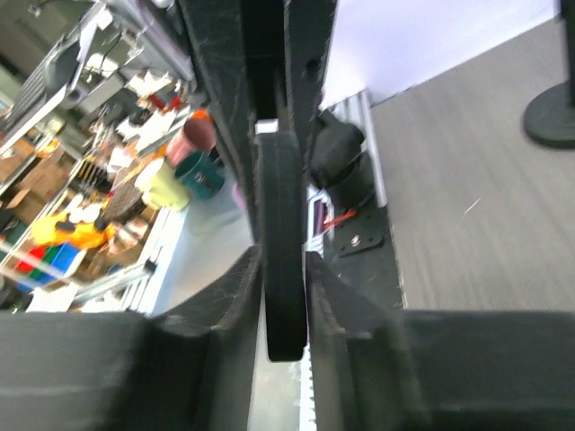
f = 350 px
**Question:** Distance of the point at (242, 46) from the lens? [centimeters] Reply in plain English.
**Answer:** The estimated depth of the point at (242, 46) from the camera is 14.1 cm.

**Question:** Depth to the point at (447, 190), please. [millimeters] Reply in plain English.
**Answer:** Along the camera's viewing axis, the point at (447, 190) is 449 mm out.

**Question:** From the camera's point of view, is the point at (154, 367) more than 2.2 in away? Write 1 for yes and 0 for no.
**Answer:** 0

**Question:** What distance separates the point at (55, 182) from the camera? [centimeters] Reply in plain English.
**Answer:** The point at (55, 182) is at a depth of 348.2 cm.

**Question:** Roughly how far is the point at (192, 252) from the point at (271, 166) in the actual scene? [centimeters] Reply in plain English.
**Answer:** The straight-line distance between the point at (192, 252) and the point at (271, 166) is 63.9 cm.

